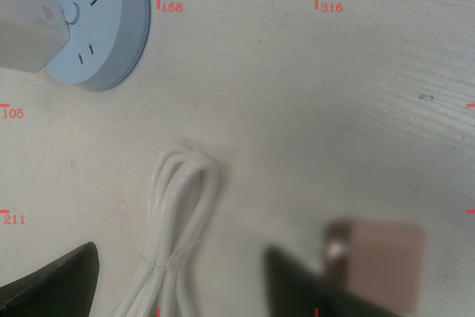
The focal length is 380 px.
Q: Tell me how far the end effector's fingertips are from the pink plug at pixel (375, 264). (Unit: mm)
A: 98 millimetres.
